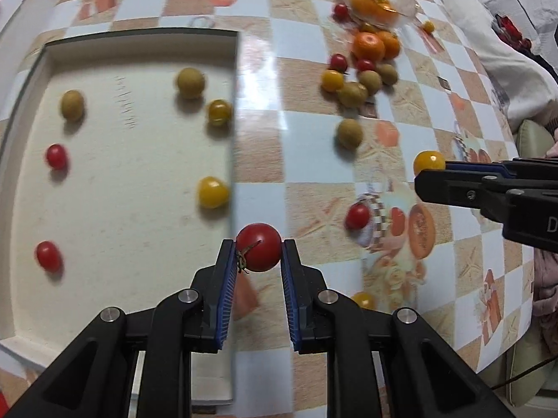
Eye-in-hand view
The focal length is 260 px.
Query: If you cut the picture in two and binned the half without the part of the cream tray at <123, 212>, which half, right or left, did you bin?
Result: right
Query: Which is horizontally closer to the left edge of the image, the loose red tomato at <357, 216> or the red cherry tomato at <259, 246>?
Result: the red cherry tomato
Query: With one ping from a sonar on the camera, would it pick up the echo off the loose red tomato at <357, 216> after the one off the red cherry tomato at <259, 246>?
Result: yes
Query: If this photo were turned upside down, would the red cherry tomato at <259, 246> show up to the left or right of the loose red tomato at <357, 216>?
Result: right
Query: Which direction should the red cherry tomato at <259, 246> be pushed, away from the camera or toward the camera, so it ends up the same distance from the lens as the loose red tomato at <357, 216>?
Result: away from the camera
